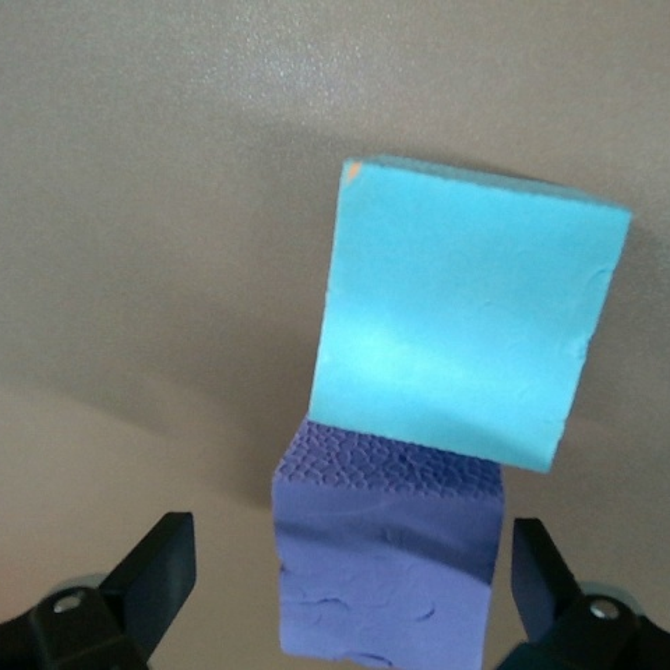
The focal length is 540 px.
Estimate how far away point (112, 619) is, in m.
0.098
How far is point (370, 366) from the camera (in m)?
0.123
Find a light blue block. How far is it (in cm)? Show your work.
Pixel: (469, 279)
Opposite edges: (329, 281), (590, 337)
Size in pixels = sqrt((590 - 329)^2 + (337 - 281)^2) = 267 px
True size: about 5.7 cm
Distance from the camera = focal length * true size / size in pixels = 540 * 5.7 / 267 = 11.5 cm
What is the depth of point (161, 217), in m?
0.179
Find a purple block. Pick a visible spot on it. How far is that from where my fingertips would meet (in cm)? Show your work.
Where the fingertips would meet: pixel (354, 545), depth: about 16.4 cm
Purple block: pixel (388, 524), depth: about 13.8 cm
Forward = object depth - fingertip depth = 13.8 - 16.4 = -2.6 cm
Right of the fingertips: about 1.0 cm
Down from the fingertips: about -1.5 cm
Distance = sqrt(forward^2 + right^2 + down^2) = sqrt((-2.6)^2 + 1.0^2 + (-1.5)^2) = 3.2 cm
